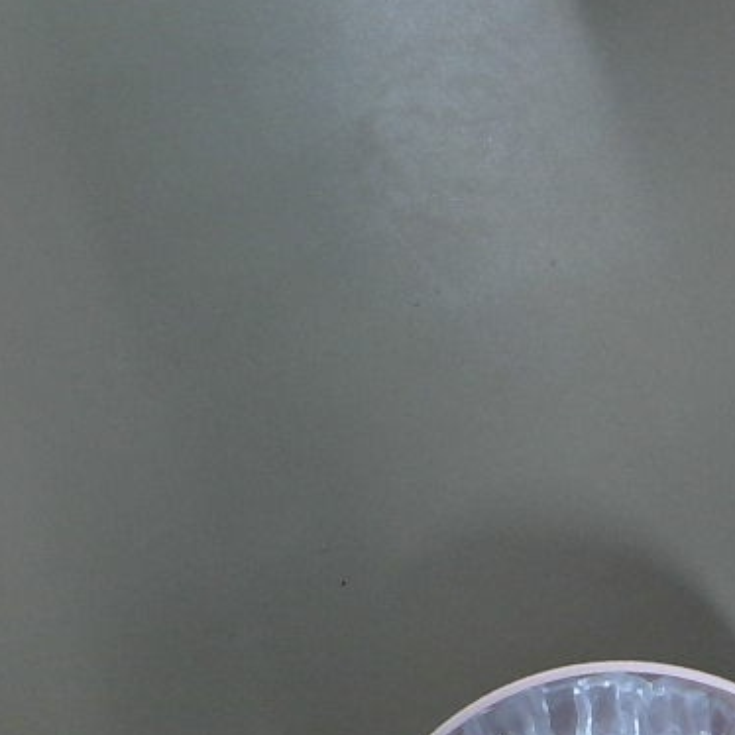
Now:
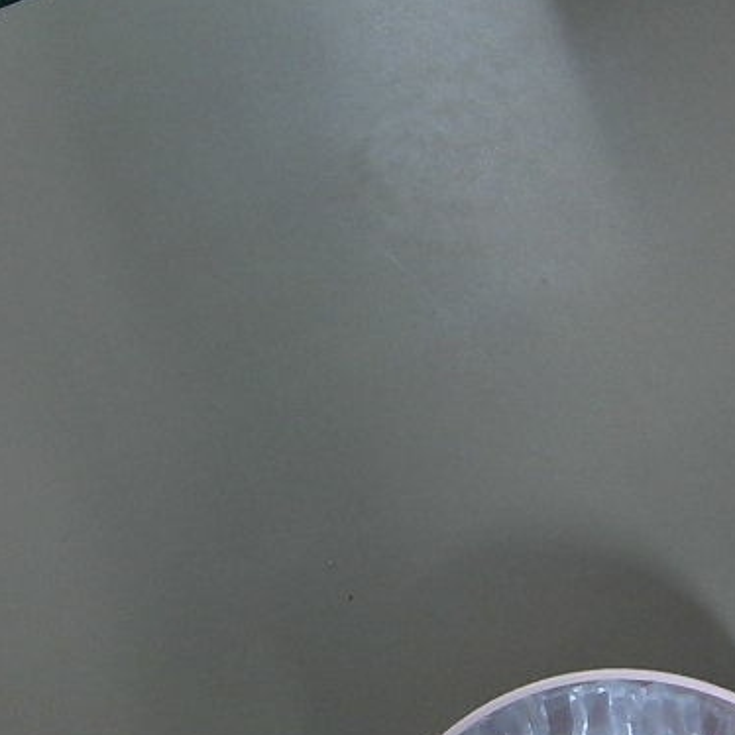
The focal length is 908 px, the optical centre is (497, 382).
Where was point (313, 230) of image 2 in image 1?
[315, 203]
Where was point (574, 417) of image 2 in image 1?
[581, 404]
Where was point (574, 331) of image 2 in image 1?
[583, 315]
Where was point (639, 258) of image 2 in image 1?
[652, 242]
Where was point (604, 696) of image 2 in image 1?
[610, 690]
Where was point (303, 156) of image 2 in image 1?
[308, 126]
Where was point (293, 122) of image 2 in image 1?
[298, 91]
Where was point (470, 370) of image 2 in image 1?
[474, 352]
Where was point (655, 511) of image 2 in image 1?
[661, 503]
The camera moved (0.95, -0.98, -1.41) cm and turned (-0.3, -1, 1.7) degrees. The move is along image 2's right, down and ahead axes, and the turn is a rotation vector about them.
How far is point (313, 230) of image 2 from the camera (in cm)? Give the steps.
In image 1: (315, 203)
Lens distortion: small
Corrected for the turn = (315, 203) rotated by (0.3, 1, -1.7) degrees = (326, 204)
Parallax in y = 204 − 230 = -26 px
Pixels from centre = 204 − 382 = -178 px
Depth = (focal length × move down − pixels from centre × move ahead) ÷ parallax = (908 × (-0.98) − (-178) × (-1.41)) ÷ (-26) = (-889.84 − 250.98) ÷ (-26) = -1140.82 ÷ (-26) = 43.9 cm
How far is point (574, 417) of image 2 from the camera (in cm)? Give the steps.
In image 1: (581, 404)
Lens distortion: small
Corrected for the turn = (581, 404) rotated by (0.3, 1, -1.7) degrees = (598, 397)
Parallax in x = 598 − 574 = 24 px
Pixels from centre = 598 − 497 = 101 px
Depth = (focal length × move right − pixels from centre × move ahead) ÷ parallax = (908 × 0.95 − 101 × (-1.41)) ÷ 24 = (862.6 − (-142.41)) ÷ 24 = 1005.01 ÷ 24 = 41.9 cm
